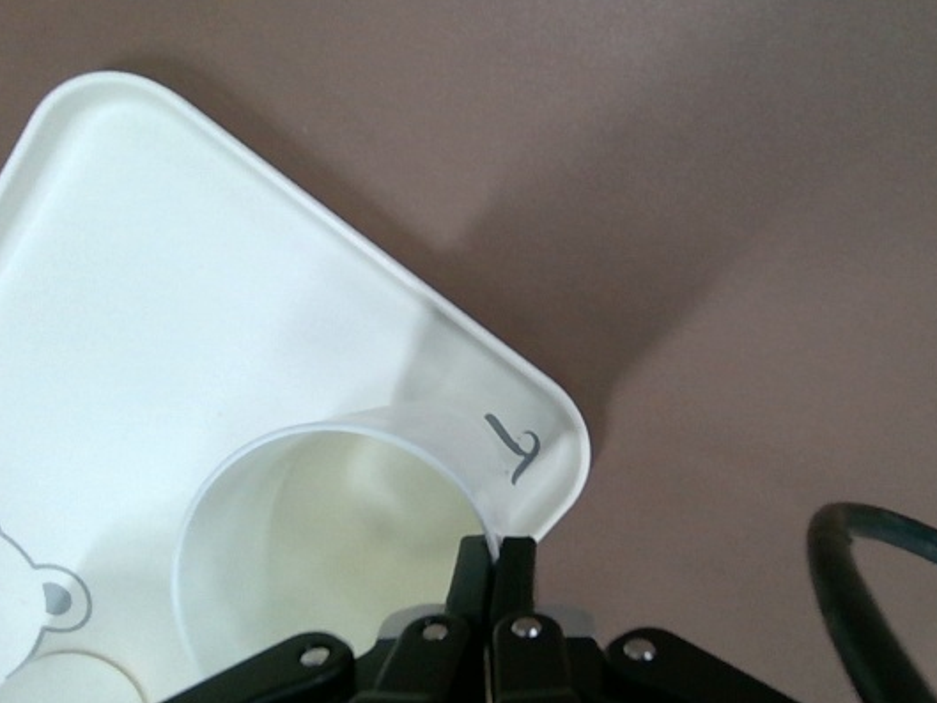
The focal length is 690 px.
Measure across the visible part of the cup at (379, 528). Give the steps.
Actual span ≈ 7.8 cm
Edges: (174, 571), (506, 503)
Span in the image = sqrt((506 - 174)^2 + (571 - 503)^2) = 339 px
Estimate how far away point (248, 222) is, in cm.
22.8
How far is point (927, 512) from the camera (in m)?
0.250
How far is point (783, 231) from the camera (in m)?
0.227
